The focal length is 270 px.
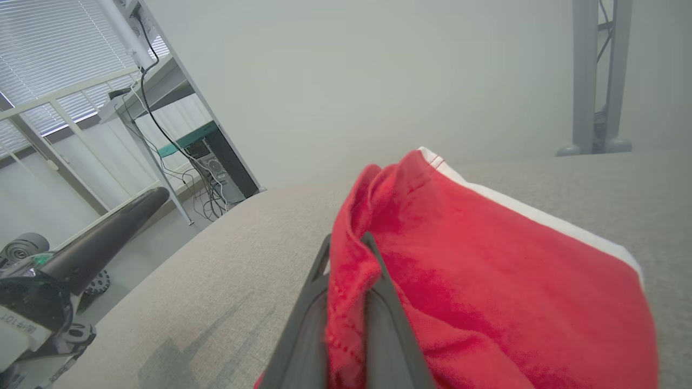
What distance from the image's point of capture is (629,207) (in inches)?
7.19

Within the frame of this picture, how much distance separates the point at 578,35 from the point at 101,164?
2.545 metres

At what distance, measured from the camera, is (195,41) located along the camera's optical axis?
0.772m

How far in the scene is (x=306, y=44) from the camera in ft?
2.093

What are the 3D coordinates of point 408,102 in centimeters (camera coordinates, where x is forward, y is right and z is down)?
(62.2, 15.2, -26.6)

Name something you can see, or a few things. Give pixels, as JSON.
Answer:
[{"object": "cloth", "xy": [486, 259]}]

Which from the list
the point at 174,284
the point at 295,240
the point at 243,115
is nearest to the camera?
the point at 295,240

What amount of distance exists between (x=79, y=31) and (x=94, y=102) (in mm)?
467

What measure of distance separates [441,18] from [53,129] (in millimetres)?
2355

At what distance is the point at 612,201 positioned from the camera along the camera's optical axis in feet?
0.635

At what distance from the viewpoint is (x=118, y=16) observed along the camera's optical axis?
3.194 feet

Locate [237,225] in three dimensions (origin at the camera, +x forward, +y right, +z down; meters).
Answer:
(0.503, -0.199, 0.018)

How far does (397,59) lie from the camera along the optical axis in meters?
0.571

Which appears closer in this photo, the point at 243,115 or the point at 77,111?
the point at 243,115

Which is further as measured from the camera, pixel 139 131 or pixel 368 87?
pixel 139 131

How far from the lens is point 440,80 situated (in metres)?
0.561

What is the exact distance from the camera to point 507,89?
51.6 cm

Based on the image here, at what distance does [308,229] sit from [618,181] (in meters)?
0.314
